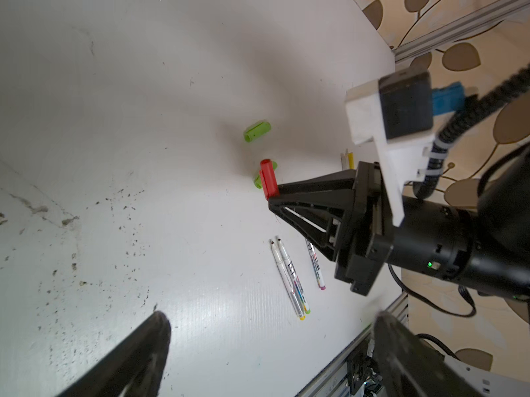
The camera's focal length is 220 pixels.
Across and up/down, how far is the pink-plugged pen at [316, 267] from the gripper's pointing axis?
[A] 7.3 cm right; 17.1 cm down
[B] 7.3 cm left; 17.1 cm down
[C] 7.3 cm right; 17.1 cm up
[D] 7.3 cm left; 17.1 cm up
A
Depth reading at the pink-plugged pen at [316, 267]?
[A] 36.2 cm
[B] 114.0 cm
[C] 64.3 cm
A
